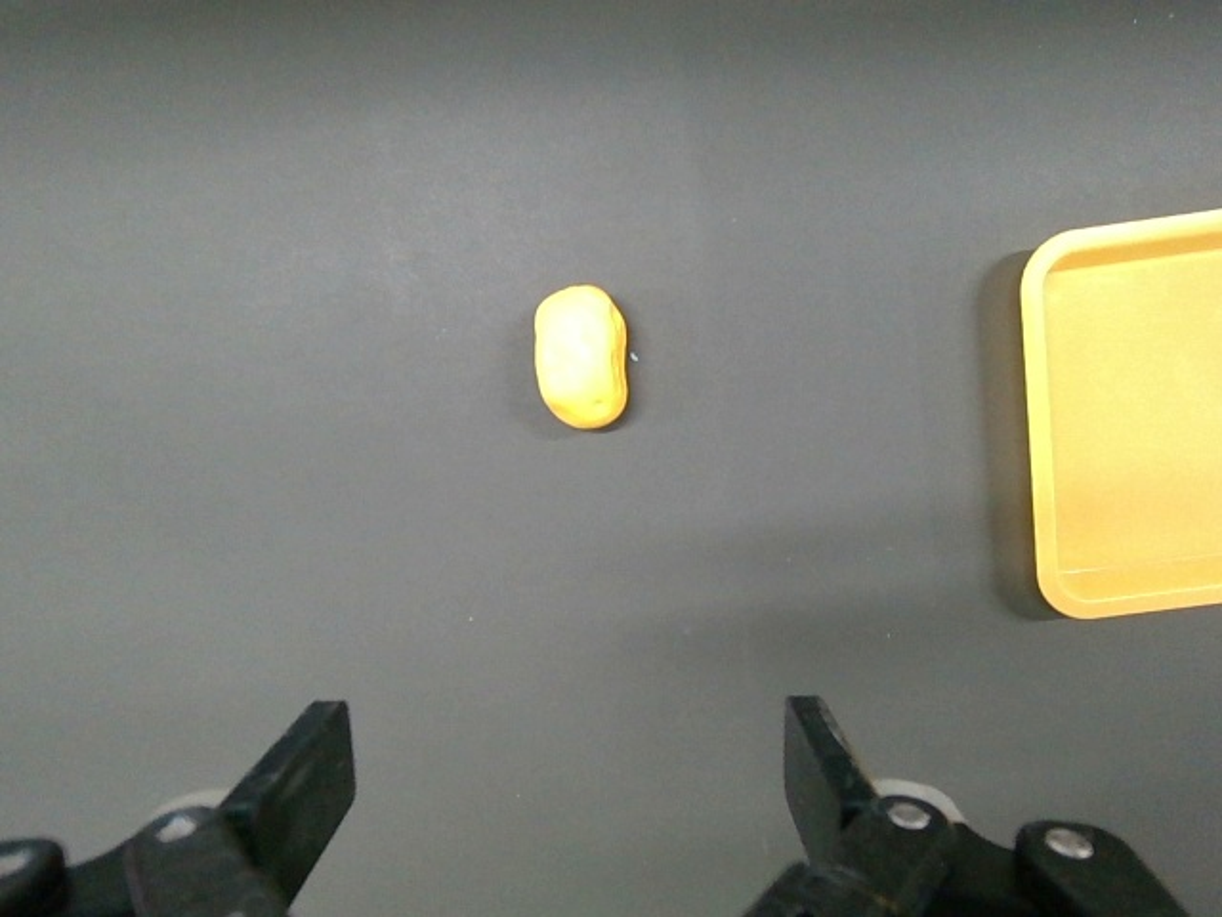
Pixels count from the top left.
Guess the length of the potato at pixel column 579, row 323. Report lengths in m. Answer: Approx. 0.094 metres.
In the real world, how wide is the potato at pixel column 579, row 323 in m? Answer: Approx. 0.058 metres.
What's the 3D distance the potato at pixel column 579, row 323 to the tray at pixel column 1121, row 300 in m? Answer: Approx. 0.369 metres.
